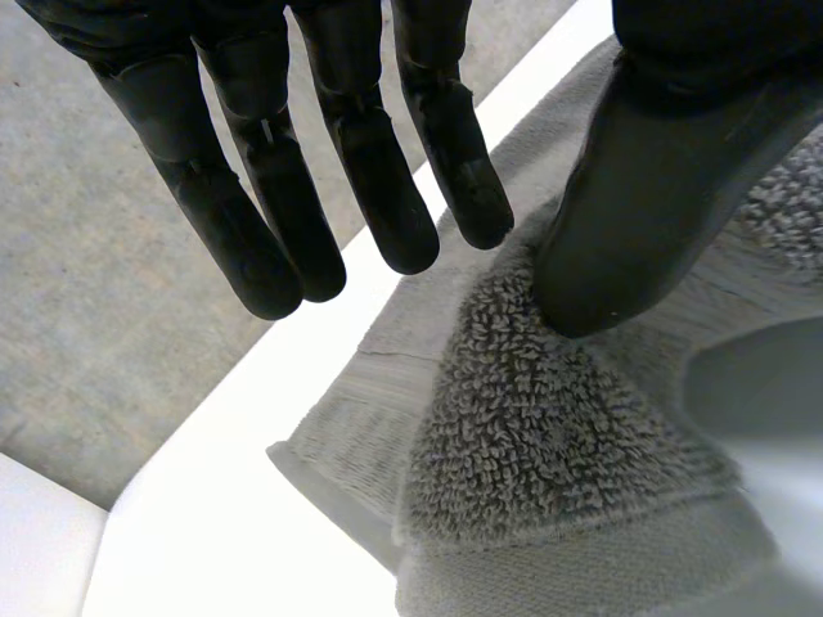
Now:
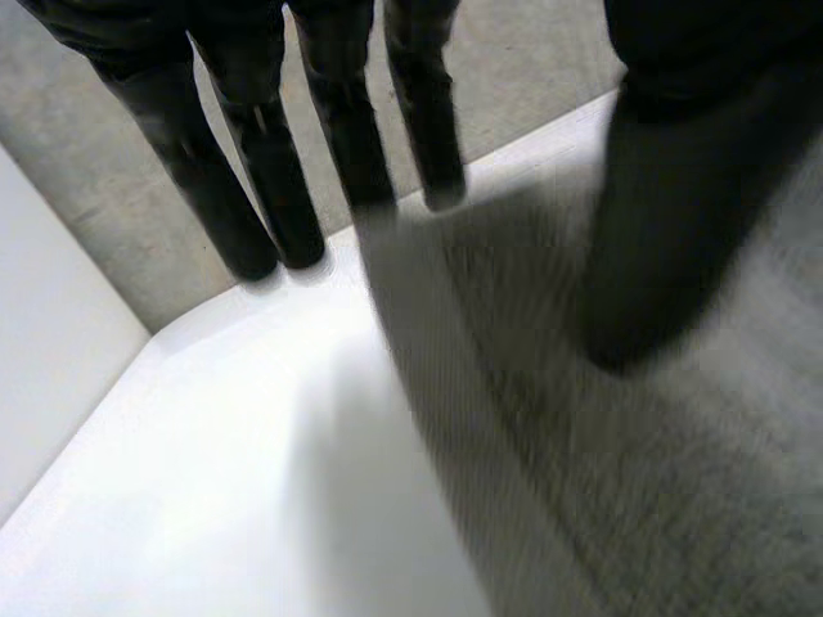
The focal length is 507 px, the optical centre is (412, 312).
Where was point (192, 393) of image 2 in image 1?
[172, 540]
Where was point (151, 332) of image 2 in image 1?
[106, 508]
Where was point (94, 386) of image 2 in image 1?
[78, 574]
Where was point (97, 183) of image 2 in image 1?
[15, 402]
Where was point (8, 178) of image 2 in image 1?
out of view
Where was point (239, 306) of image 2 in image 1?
[180, 455]
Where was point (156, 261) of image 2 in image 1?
[91, 446]
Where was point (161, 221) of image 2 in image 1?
[84, 411]
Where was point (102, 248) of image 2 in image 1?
[37, 455]
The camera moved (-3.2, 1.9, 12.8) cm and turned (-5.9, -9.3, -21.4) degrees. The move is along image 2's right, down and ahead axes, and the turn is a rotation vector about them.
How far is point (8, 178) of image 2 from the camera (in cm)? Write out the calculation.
Same point in image 1: out of view, so can't triangulate
Estimated depth ≈ 47.1 cm
